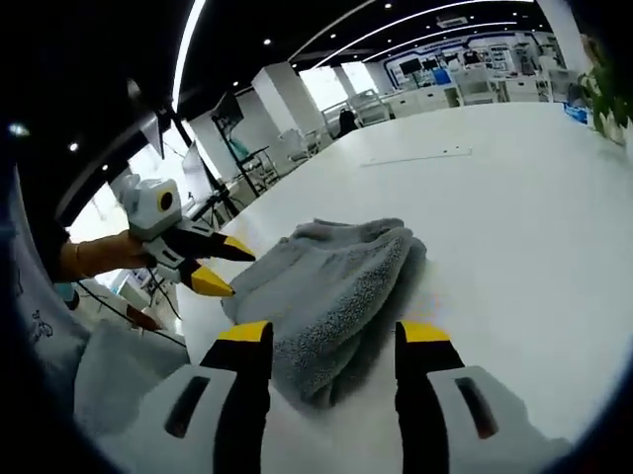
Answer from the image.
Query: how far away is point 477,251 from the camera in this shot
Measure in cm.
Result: 17.4 cm
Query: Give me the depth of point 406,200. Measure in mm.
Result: 309 mm
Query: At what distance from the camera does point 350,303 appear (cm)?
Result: 14.4 cm
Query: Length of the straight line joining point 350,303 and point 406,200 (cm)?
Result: 22.0 cm
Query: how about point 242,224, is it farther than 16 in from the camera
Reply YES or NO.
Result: YES
